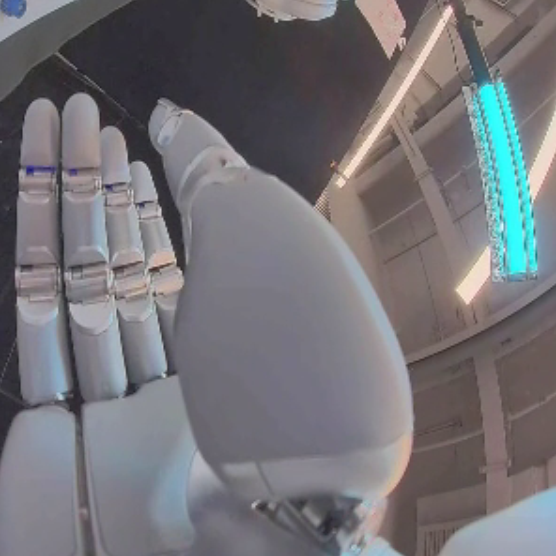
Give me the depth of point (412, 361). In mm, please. Seen from the camera, point (412, 361) lies at a depth of 1576 millimeters.
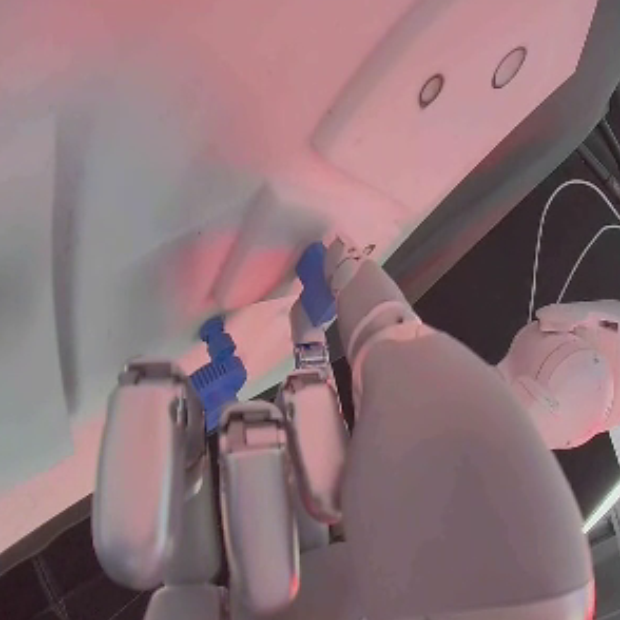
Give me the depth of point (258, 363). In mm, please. Seen from the camera, point (258, 363) lies at a depth of 243 millimeters.
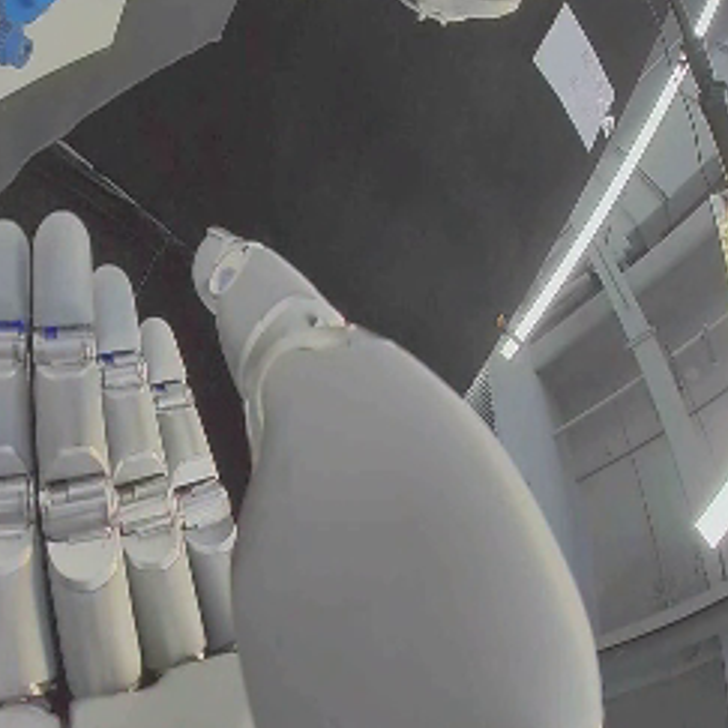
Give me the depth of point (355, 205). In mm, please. Seen from the camera, point (355, 205) lies at a depth of 1091 millimeters.
